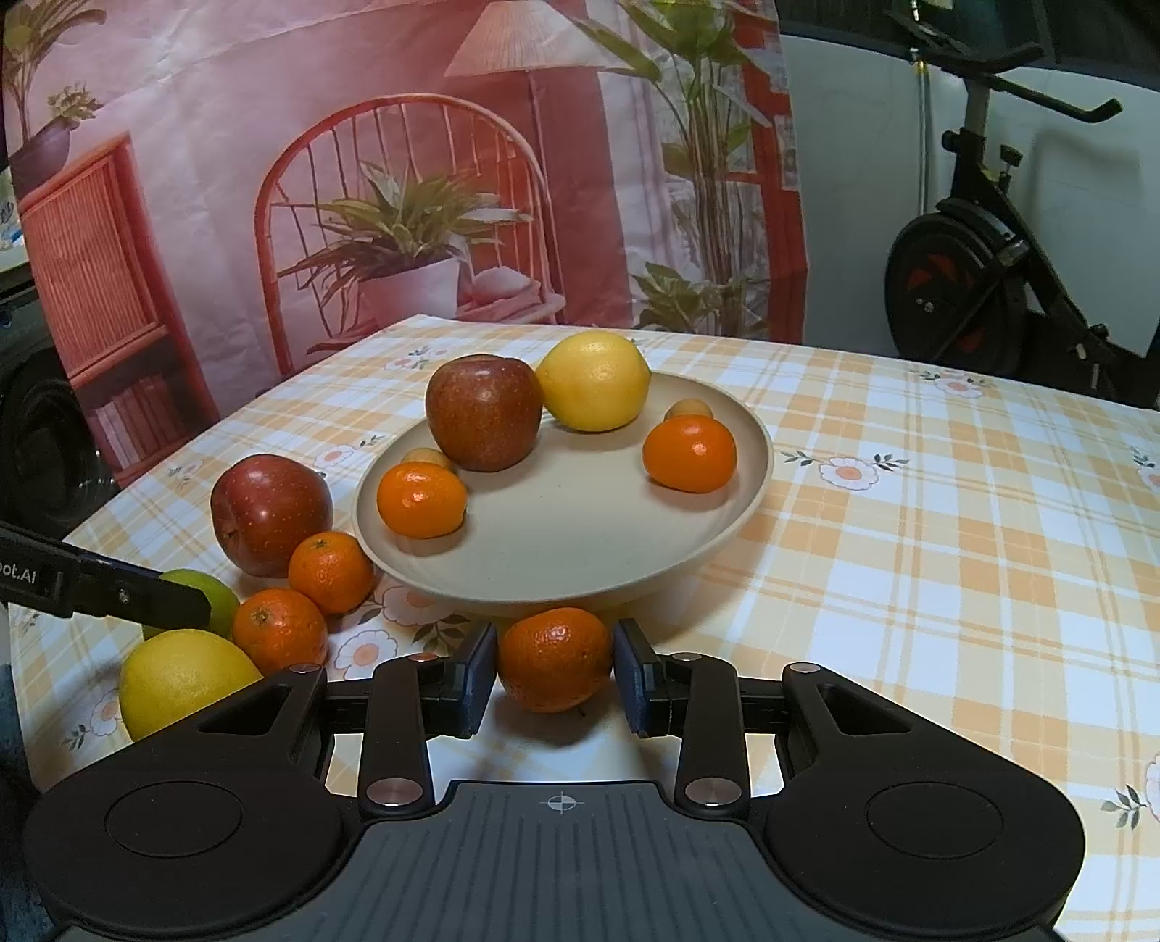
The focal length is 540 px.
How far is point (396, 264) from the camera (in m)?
0.656
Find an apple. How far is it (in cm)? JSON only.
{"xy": [267, 501], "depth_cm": 21.9}
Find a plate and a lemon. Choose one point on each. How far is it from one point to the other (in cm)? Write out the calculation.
Plate: pixel (573, 524), depth ≈ 24.1 cm
Lemon: pixel (594, 377), depth ≈ 27.3 cm
Difference in the image plane ≈ 7.5 cm
Depth difference = 27.3 − 24.1 = 3.2 cm
Straight-line distance = √(difference in the image plane² + depth difference²) = √(7.5² + 3.2²) = 8.2 cm
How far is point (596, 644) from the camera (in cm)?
13.6
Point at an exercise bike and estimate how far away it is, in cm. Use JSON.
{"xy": [964, 266], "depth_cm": 84.0}
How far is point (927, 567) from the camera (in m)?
0.181
